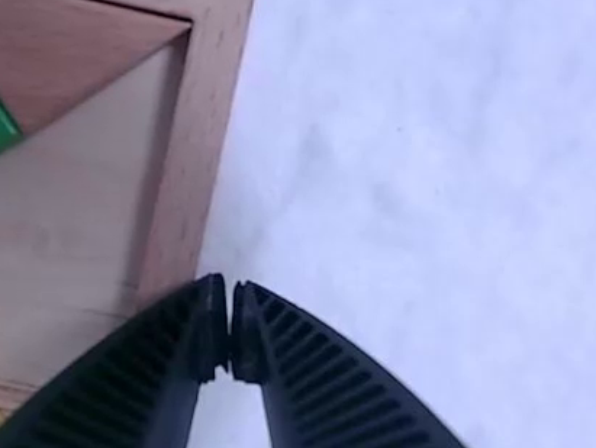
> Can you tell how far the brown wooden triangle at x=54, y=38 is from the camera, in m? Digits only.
0.113
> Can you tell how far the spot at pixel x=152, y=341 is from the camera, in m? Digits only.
0.109
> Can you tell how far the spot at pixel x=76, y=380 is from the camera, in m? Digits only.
0.097
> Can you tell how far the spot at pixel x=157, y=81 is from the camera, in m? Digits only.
0.119
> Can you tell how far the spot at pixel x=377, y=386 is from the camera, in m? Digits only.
0.099
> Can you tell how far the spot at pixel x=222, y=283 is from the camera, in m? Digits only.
0.129
